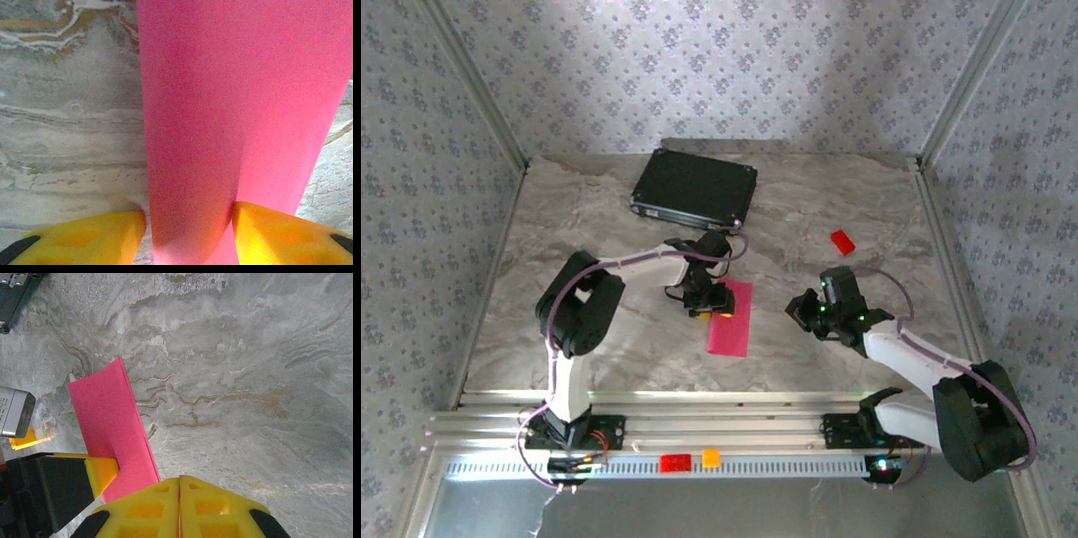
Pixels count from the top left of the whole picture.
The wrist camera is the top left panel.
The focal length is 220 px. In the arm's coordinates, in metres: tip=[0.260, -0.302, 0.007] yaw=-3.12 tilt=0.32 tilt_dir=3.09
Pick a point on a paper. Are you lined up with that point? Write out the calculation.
Paper: at (220, 110)
Where the gripper would land: (182, 214)
Gap right in the picture ≈ 0.011 m
Gap up in the picture ≈ 0.048 m
Picture right, in the arm's axes = (cos(yaw), sin(yaw)) = (cos(-3.12), sin(-3.12)) = (-1.000, -0.022)
Picture up, in the arm's axes = (-sin(yaw), cos(yaw)) = (0.022, -1.000)
Move = gap right × picture right + gap up × picture up = 0.011 × (-1.000, -0.022) + 0.048 × (0.022, -1.000) = (-0.010, -0.048) m
Goal = tip + move = (0.260, -0.302) + (-0.010, -0.048) = (0.250, -0.350) m
Distance to move = √((-0.010)² + (-0.048)²) = 0.049 m
Lined up (within 0.02 m)? 0.049 ≥ 0.02, so no
